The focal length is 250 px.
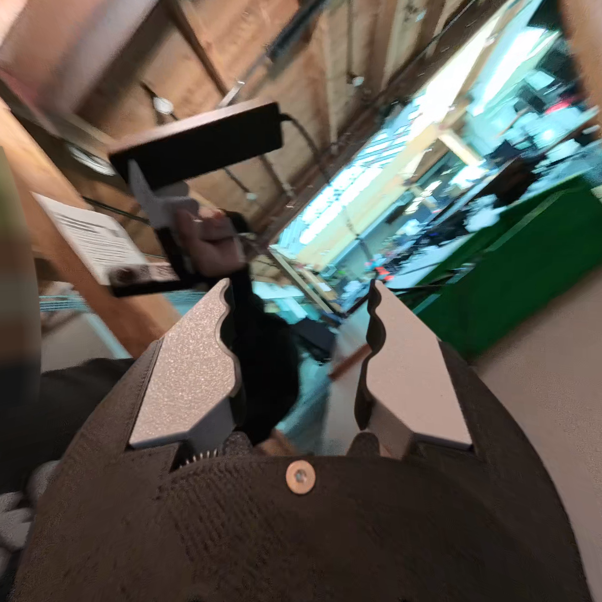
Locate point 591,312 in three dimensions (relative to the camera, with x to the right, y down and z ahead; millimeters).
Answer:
(304, 12, 265)

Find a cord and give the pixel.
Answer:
(306, 136)

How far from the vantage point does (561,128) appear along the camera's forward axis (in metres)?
3.525

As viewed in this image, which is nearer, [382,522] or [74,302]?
[382,522]

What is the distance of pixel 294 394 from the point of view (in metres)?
0.441

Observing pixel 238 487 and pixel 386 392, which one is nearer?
pixel 238 487

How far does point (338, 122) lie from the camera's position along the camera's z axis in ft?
16.095

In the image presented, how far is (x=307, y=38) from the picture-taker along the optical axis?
3029 mm

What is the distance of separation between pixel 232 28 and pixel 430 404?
355.8cm

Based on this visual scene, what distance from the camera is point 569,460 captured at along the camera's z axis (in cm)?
17.4

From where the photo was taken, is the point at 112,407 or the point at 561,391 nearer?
the point at 112,407

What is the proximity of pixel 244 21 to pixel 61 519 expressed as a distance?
363.7 cm

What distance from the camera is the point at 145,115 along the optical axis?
2.440 metres

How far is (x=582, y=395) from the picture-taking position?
20.3 centimetres

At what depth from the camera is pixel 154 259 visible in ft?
12.597

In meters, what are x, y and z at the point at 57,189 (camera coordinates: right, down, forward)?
(-0.983, -0.449, 1.020)

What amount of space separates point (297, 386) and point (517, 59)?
7580 millimetres

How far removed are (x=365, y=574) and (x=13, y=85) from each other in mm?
2155
